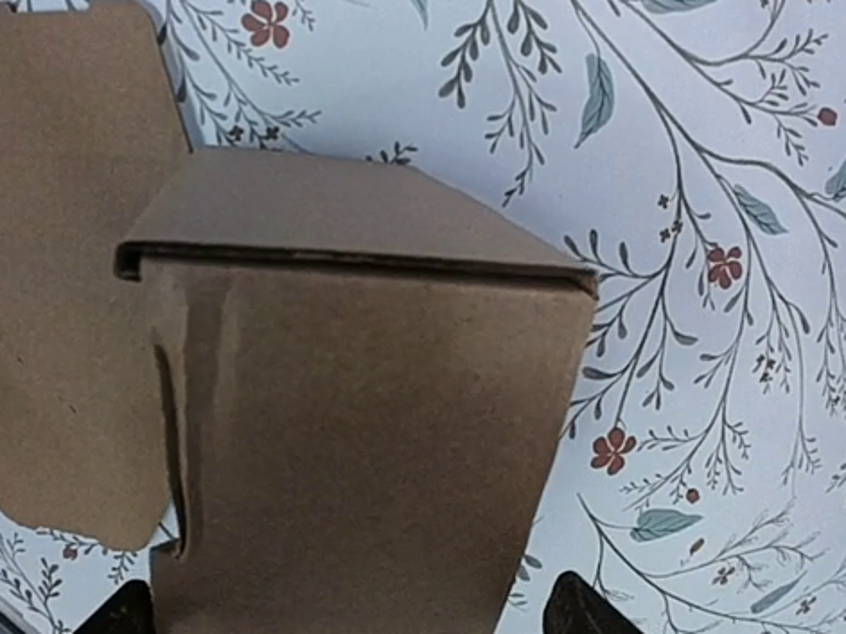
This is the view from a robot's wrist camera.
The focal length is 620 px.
- camera depth of the plain brown cardboard paper box @ x=347, y=345: 73 mm
- Fingers up or down in cam image for the plain brown cardboard paper box @ x=347, y=345: up
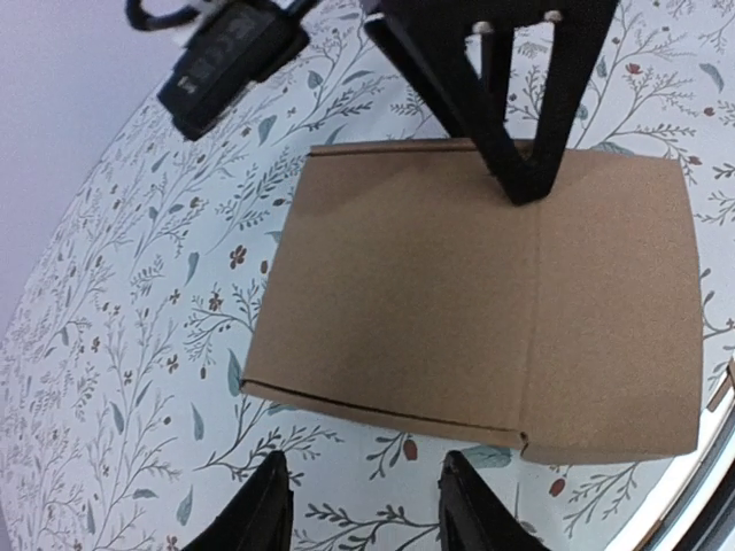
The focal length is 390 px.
- camera depth of the plain brown cardboard paper box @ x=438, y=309: 127 mm
- Fingers up or down in cam image for the plain brown cardboard paper box: up
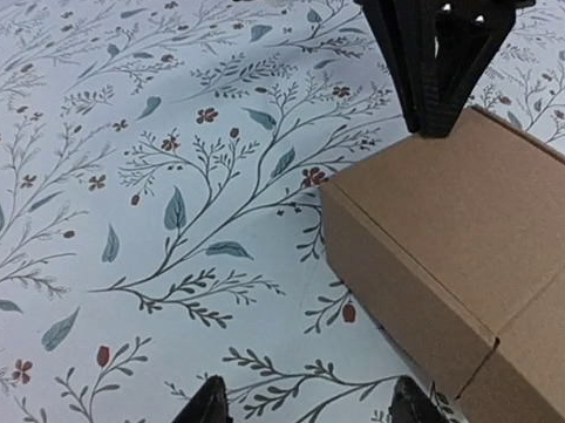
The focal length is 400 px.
- camera depth of the plain brown cardboard paper box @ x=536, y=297: 124 mm
